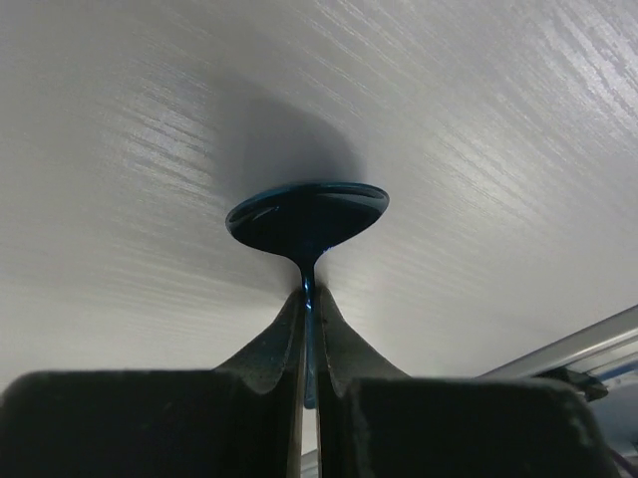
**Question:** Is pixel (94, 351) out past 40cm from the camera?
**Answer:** nope

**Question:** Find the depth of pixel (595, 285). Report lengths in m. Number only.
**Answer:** 0.172

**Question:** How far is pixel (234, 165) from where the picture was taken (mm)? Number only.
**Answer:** 98

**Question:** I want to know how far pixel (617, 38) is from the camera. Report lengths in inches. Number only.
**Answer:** 3.3

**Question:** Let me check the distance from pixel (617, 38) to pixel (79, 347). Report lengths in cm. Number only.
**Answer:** 19.8

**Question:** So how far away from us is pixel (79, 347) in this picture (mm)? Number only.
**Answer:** 157

